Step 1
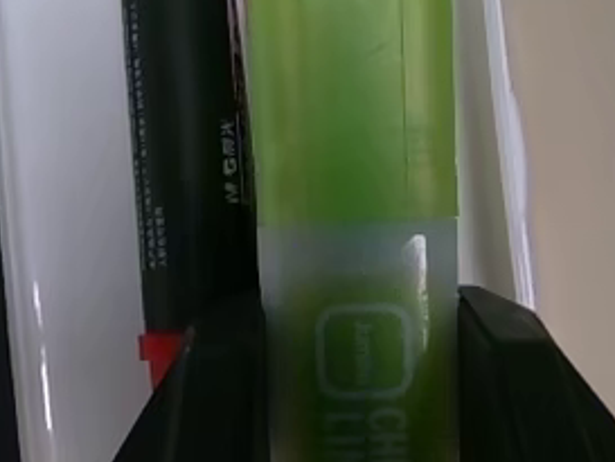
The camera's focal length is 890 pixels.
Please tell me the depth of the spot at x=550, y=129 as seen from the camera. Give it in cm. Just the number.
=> 14.4
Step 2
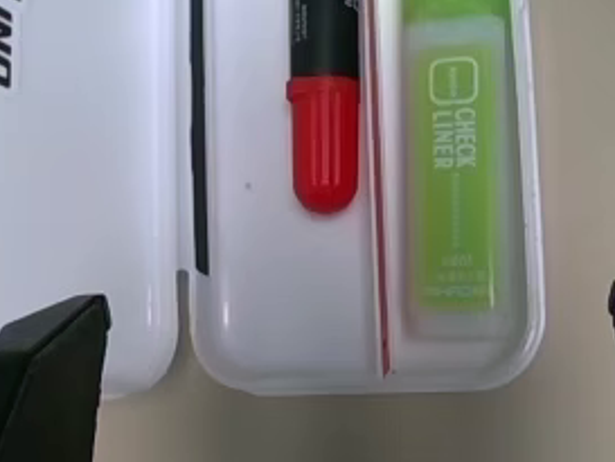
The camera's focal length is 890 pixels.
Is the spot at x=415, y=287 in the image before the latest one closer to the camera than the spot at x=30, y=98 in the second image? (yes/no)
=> Yes
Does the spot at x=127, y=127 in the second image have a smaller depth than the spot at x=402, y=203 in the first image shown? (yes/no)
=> No
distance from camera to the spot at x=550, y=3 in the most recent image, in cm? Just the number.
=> 22.8
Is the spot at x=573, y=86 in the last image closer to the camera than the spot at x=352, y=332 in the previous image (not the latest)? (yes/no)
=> No
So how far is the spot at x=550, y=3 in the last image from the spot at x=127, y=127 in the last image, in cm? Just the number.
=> 11.1
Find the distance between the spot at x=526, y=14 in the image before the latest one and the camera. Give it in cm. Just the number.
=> 14.6
